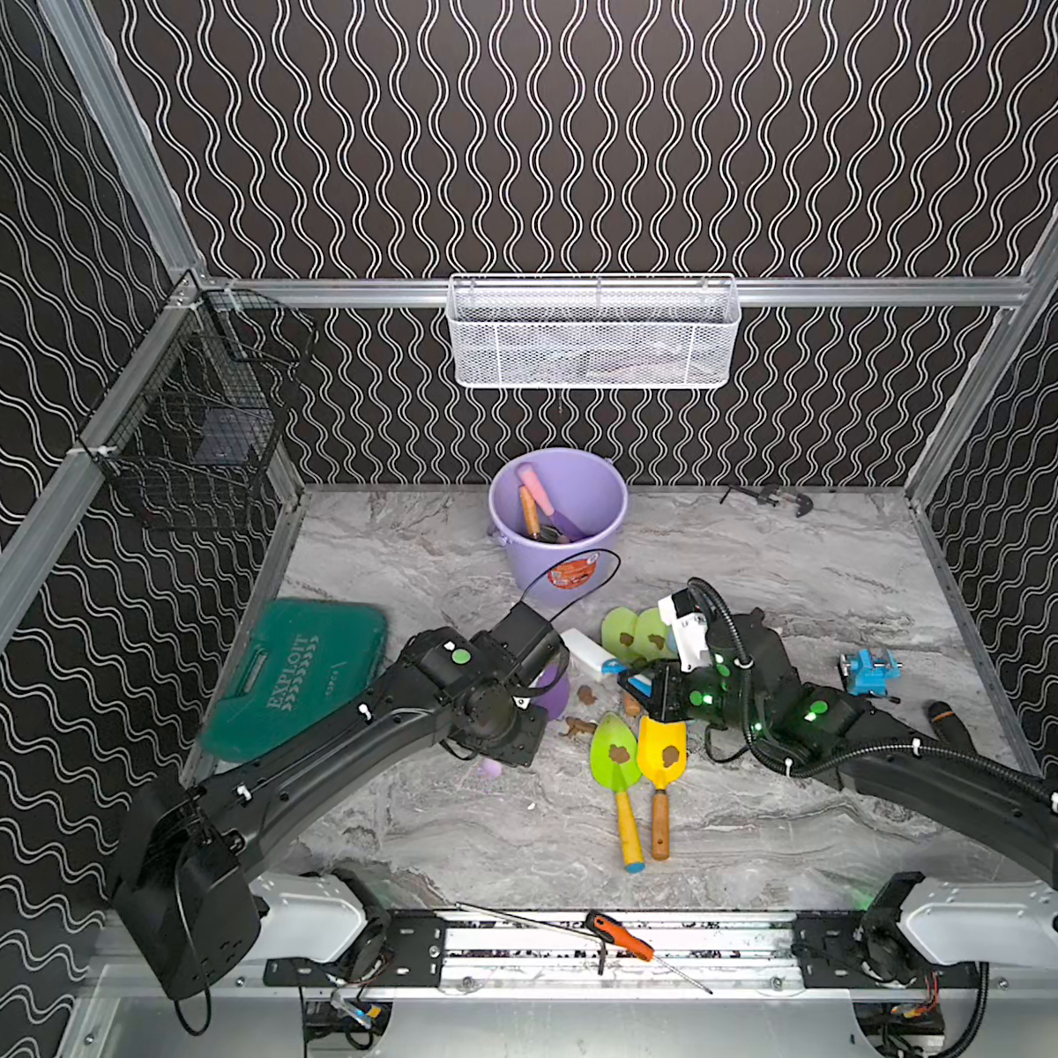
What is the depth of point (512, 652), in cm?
61.3
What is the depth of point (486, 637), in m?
0.627
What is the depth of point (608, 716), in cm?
92.9
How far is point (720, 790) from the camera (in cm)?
88.4
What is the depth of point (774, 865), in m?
0.824
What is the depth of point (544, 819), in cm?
86.2
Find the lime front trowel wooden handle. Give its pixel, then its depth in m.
(531, 510), 1.041 m
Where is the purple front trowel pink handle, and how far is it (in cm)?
(567, 527), 112.8 cm
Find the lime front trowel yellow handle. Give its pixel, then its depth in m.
(614, 755), 0.909 m
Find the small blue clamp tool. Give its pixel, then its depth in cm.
(872, 675), 94.4 cm
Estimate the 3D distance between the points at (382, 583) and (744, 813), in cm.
66.3
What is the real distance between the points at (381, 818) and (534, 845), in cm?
20.4
